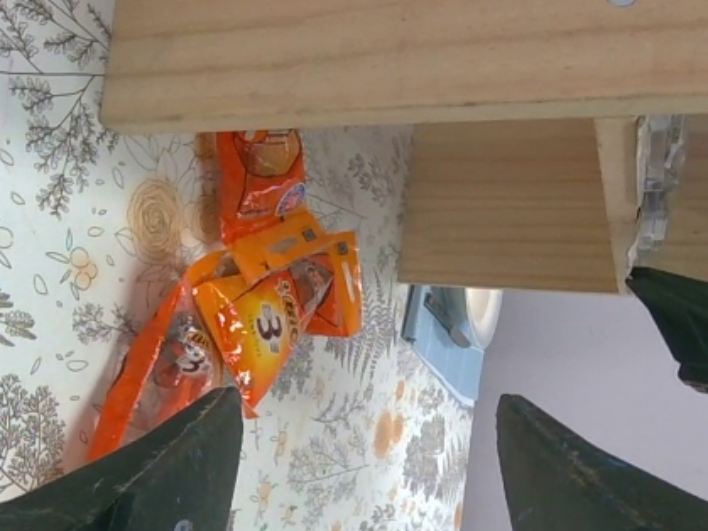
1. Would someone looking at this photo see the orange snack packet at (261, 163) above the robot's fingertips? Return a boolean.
True.
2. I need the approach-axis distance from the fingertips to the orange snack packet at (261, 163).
Roughly 0.212 m ahead of the tips.
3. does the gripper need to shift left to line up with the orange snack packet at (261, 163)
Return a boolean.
True
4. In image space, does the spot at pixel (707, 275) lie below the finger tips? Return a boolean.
False.
